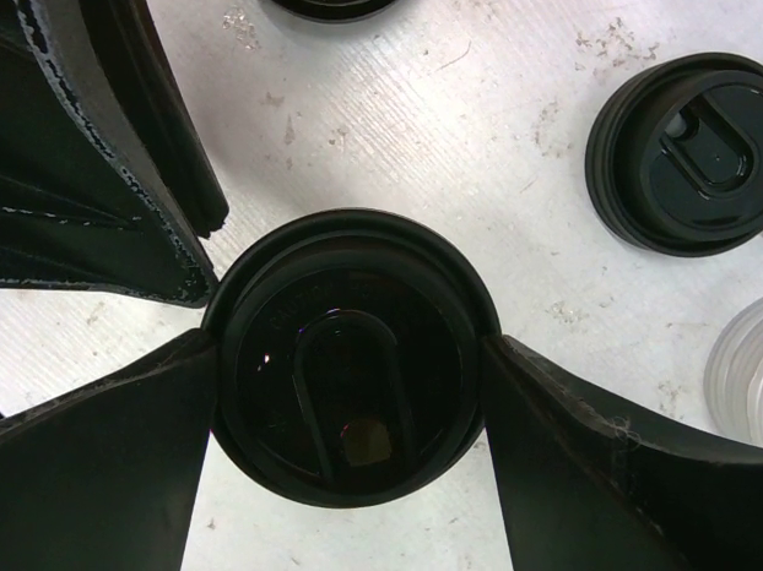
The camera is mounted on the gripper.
For alignment with the black lid at (694, 136), the direction of travel is right.
Only counting the approach direction, the black lid at (694, 136) is forward of the fingertip plane by 0.106 m.
